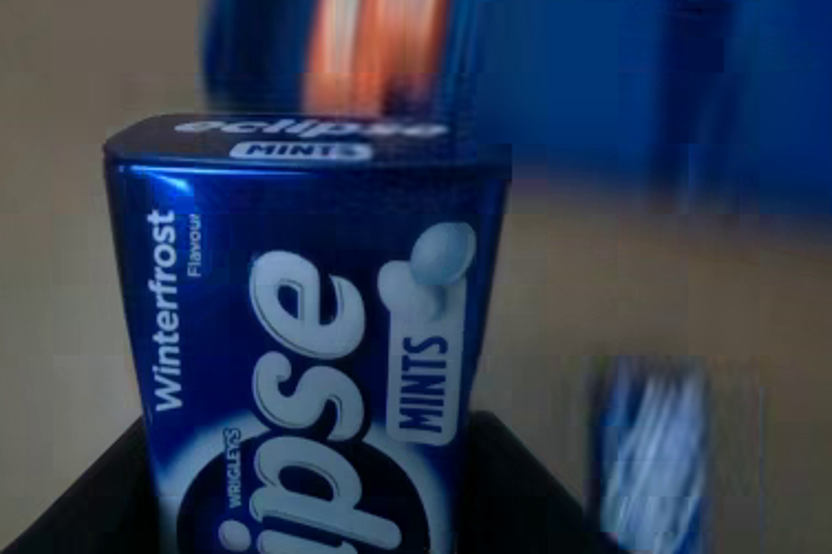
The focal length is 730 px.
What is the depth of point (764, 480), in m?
0.27
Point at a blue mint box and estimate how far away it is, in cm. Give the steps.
Position in the image: (307, 228)
Opposite edges: (133, 348), (480, 348)
Size in the image = 480 − 133 = 347 px
Real size ≈ 3.1 cm
Depth = focal length × real size / size in the image = 730 × 3.1 / 347 = 6.5 cm
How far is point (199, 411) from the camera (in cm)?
6.6
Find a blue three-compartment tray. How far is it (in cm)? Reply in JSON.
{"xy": [744, 20], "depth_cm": 28.8}
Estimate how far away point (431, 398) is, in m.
0.06
